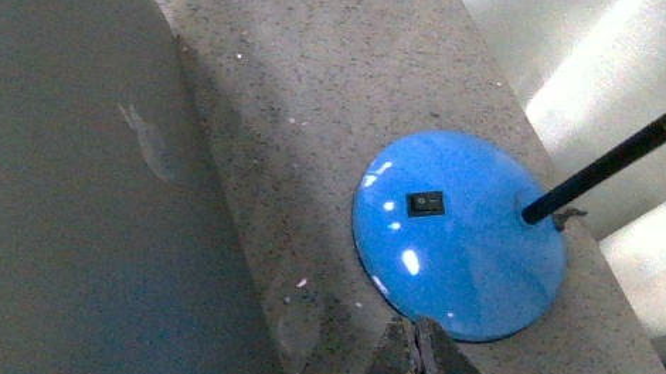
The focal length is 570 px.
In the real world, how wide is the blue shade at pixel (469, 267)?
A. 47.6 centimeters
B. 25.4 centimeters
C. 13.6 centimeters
C
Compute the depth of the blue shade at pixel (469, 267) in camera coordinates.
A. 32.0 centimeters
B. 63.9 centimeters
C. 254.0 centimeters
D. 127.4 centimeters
A
